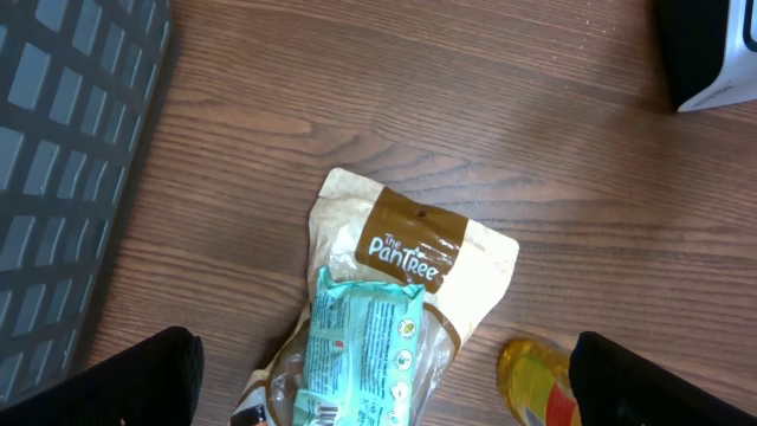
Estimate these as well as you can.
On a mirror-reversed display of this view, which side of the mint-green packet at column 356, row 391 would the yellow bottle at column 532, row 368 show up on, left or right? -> left
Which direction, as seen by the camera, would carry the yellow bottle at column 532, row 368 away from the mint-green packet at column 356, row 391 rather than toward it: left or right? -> right
